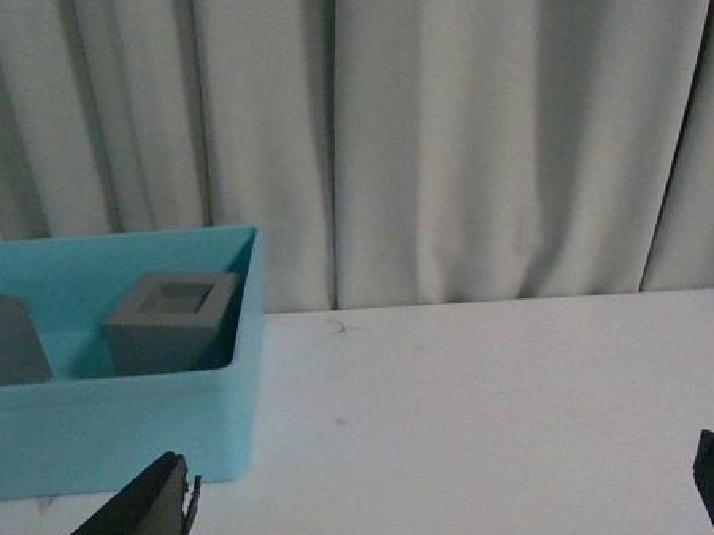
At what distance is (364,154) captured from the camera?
56.8 centimetres

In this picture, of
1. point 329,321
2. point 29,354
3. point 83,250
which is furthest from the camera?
point 329,321

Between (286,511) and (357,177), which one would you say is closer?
(286,511)

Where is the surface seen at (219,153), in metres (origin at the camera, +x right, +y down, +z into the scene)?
(-0.120, -0.099, 0.561)

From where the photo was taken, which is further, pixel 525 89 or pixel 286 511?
pixel 525 89

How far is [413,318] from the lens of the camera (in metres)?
0.646

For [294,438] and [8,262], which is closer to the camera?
[294,438]

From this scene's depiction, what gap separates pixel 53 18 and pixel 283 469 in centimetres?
39.2

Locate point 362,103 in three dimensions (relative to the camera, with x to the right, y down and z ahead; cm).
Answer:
(0.5, -13.7, 54.3)

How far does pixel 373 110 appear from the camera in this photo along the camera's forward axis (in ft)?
1.791

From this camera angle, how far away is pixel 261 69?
533mm

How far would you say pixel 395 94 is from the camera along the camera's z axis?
53.9 cm

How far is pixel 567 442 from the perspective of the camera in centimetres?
47.8

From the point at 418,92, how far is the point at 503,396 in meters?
0.265

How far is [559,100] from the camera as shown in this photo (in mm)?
578

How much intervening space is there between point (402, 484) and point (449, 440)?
0.197ft

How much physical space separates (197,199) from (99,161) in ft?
0.303

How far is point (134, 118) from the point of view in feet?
1.779

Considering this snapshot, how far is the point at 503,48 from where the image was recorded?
0.550 m

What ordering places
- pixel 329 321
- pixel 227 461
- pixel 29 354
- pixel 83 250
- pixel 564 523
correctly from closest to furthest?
1. pixel 564 523
2. pixel 227 461
3. pixel 29 354
4. pixel 83 250
5. pixel 329 321

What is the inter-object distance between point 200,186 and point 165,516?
528 mm

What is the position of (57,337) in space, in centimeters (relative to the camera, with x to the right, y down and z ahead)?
(-29.8, 7.0, 62.7)

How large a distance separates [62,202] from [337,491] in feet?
1.185
